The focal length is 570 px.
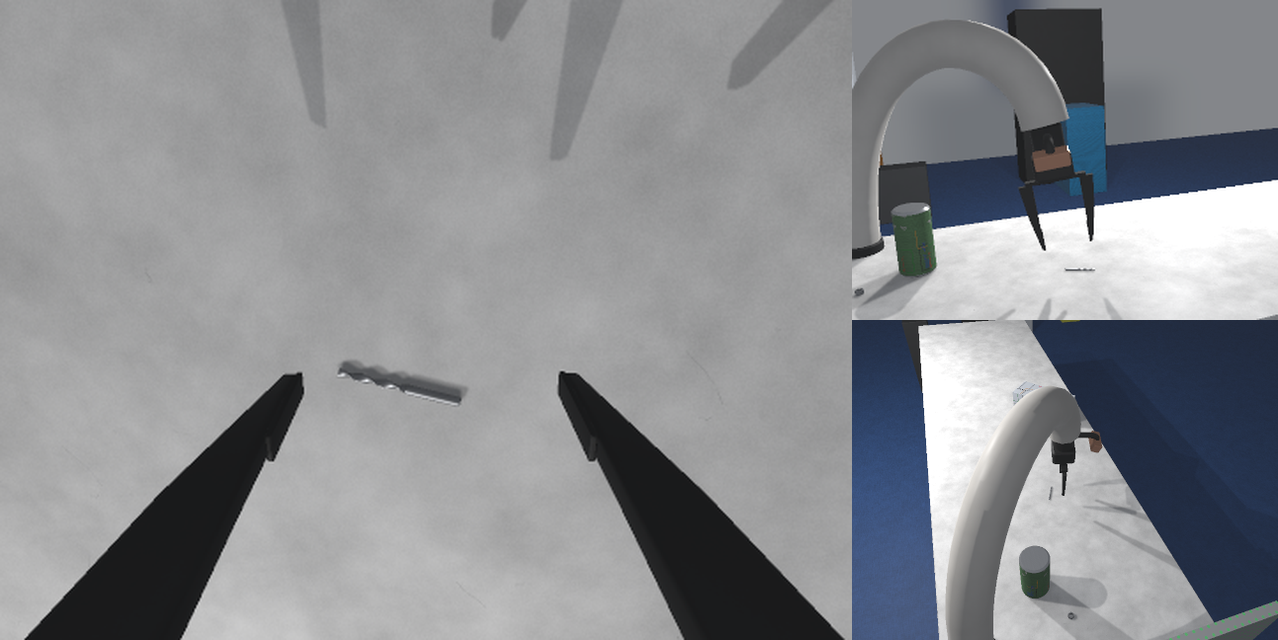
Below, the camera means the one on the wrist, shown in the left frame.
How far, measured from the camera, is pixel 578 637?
0.265m

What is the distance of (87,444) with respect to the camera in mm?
268

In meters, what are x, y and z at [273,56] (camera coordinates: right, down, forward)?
(-0.054, -0.092, 0.203)

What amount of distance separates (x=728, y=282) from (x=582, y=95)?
8.5cm

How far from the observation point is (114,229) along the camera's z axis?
23.1 cm

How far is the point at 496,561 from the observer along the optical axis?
257 millimetres

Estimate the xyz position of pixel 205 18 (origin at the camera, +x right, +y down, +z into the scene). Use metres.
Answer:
(-0.077, -0.105, 0.202)

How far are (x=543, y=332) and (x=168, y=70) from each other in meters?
0.170

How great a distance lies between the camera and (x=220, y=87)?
0.683 ft

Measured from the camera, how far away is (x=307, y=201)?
21.7 cm

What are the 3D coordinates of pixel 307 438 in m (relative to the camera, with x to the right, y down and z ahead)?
(-0.053, 0.053, 0.250)

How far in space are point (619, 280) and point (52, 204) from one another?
22.7 cm

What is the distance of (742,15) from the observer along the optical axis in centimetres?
18.0

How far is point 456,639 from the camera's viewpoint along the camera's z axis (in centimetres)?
27.5

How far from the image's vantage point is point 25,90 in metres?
0.218

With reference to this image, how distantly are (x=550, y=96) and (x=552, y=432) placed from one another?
0.421 ft
